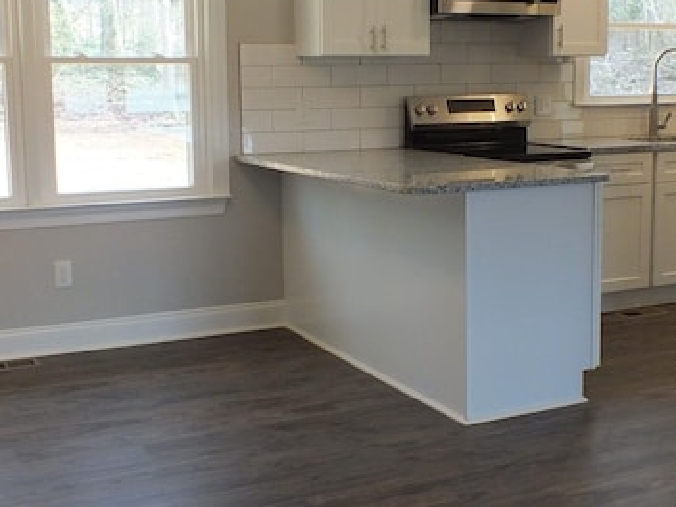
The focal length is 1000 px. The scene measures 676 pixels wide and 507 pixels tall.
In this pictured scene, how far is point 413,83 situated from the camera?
5134 mm

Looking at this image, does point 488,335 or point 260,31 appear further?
point 260,31

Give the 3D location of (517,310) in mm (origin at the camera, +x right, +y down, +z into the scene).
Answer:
(650, 205, 3602)

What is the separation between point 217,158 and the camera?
4819 millimetres

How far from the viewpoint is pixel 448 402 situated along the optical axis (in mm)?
3691

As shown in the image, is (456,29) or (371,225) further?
(456,29)

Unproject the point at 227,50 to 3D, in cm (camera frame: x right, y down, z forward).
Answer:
(-52, -96, 474)

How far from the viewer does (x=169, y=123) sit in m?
4.75

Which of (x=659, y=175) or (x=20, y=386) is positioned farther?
(x=659, y=175)

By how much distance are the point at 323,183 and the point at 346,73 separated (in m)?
0.72

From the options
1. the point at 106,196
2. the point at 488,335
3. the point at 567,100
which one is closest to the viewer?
the point at 488,335

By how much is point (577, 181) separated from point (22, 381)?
2.39 metres

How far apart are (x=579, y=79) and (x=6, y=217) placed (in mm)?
3147

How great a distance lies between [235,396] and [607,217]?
2251 mm

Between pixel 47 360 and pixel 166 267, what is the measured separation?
68 centimetres

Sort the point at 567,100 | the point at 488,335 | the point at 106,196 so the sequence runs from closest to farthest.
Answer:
the point at 488,335 < the point at 106,196 < the point at 567,100

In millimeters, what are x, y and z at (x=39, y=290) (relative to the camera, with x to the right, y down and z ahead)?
(-1338, 166, 4600)

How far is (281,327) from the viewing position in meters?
5.08

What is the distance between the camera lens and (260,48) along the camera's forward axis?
480 centimetres

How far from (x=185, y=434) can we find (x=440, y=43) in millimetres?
2573

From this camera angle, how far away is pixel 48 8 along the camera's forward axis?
443 cm

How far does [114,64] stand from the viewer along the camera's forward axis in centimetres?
459

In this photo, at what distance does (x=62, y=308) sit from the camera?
466 cm
